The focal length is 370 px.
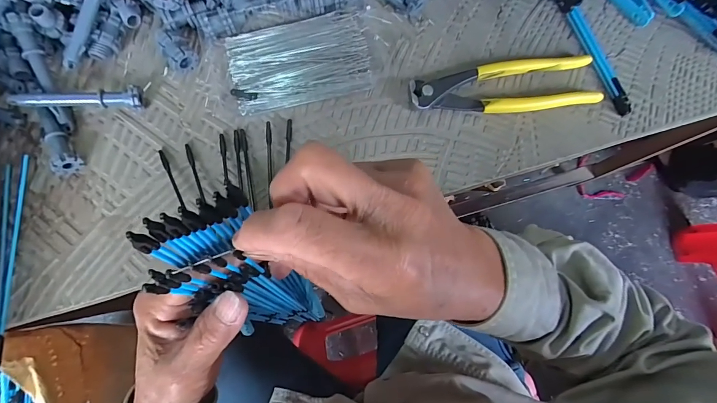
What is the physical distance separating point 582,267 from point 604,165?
80.2 centimetres

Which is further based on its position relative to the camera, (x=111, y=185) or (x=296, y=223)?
(x=111, y=185)

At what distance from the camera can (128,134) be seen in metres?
0.320

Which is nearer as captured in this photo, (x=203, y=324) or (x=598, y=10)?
(x=203, y=324)

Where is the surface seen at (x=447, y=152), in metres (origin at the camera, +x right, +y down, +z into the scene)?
(0.078, -0.042, 0.324)

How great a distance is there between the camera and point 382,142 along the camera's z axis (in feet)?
1.066

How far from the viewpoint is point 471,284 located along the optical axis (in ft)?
0.597

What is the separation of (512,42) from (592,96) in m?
0.085

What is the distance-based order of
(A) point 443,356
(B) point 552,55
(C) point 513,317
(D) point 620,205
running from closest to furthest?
(C) point 513,317
(B) point 552,55
(A) point 443,356
(D) point 620,205

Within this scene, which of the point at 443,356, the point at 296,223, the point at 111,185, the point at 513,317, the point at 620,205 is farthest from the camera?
the point at 620,205

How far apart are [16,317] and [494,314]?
347mm

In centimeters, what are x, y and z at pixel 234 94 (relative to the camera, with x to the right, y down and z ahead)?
(-10.9, -9.4, 32.7)

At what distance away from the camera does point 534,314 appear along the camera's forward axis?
0.219 m

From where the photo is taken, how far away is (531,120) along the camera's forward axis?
331 millimetres

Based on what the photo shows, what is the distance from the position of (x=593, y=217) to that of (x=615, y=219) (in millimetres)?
57

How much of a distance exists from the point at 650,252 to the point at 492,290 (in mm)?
1094

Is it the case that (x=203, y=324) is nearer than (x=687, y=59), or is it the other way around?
(x=203, y=324)

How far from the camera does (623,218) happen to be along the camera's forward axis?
101.6 cm

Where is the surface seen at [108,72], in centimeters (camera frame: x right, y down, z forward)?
(-22.2, -11.4, 33.0)

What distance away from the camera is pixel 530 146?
1.070 feet

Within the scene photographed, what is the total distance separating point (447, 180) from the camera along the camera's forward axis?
31.8 cm

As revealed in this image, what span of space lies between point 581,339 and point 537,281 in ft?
0.172

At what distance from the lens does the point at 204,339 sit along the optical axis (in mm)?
191
